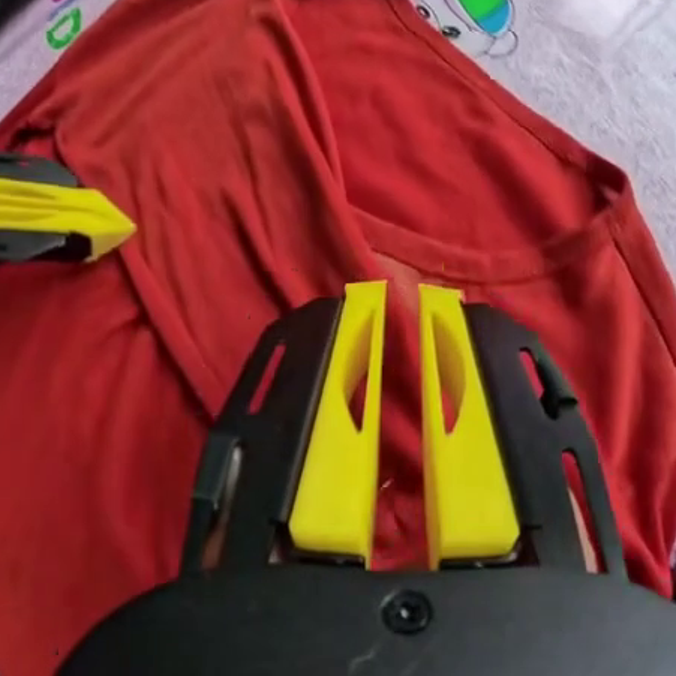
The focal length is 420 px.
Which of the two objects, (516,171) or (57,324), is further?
(57,324)

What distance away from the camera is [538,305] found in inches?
8.46

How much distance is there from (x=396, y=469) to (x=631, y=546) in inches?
5.25

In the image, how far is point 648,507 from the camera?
182 millimetres

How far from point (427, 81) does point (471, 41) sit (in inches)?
2.16

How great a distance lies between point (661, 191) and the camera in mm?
210

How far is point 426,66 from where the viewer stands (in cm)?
23.9

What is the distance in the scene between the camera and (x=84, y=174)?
0.903ft

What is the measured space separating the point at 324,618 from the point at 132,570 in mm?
272

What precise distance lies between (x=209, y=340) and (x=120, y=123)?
18.6cm

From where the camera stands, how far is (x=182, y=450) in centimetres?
24.7

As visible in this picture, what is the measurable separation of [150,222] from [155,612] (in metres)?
0.253

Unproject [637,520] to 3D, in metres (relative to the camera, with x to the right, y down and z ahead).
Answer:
(0.161, 0.108, 0.185)

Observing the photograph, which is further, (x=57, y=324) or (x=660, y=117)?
(x=57, y=324)

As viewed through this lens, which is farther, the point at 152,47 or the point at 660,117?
the point at 152,47

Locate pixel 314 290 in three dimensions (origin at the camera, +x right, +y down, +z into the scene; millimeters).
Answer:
(-14, -27, 236)

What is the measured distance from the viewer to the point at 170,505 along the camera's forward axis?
247mm

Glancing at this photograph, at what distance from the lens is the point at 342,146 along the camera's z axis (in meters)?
0.242

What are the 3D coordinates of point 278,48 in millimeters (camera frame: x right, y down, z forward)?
(-48, -200, 251)

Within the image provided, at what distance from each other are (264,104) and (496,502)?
269mm

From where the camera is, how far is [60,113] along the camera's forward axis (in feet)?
0.938
